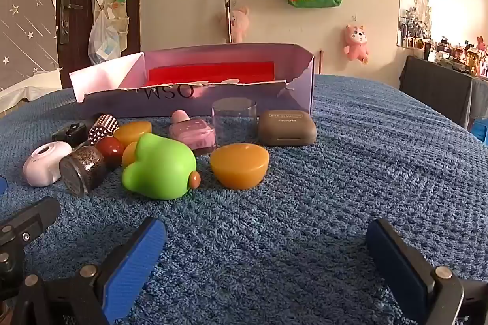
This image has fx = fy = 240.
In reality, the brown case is 5 centimetres wide.
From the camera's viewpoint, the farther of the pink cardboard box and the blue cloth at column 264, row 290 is the pink cardboard box.
